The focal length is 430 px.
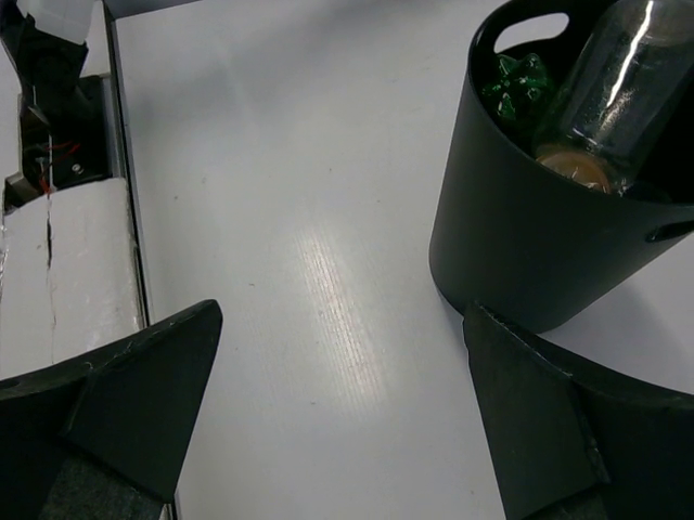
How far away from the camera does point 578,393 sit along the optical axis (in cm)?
7.3

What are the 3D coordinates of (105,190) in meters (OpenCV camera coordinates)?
(-0.311, -0.083, 0.524)

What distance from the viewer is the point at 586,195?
22.5 cm

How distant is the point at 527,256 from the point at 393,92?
392mm

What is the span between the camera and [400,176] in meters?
0.536

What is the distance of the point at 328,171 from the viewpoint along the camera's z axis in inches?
21.32

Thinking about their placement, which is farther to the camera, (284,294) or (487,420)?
(284,294)

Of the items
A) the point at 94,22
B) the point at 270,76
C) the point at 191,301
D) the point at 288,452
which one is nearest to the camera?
the point at 288,452

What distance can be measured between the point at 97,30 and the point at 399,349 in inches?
26.93

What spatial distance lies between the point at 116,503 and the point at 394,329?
36.5cm

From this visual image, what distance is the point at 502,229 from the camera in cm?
29.5

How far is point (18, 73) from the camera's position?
18.45 inches

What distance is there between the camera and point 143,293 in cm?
47.0

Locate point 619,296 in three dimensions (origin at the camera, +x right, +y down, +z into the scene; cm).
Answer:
(28.5, 4.3, 45.6)

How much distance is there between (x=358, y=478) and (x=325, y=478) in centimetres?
2.9

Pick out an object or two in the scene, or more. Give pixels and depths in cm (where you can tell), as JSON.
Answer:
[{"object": "glossy clear bottle", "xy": [618, 88]}, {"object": "bin", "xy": [521, 261], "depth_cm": 30.9}, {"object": "cut-out handle", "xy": [528, 26]}, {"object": "knobbly green bottle", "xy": [510, 88], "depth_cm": 31.5}]

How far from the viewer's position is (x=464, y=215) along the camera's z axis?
0.330m

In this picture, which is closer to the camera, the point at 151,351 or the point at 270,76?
the point at 151,351
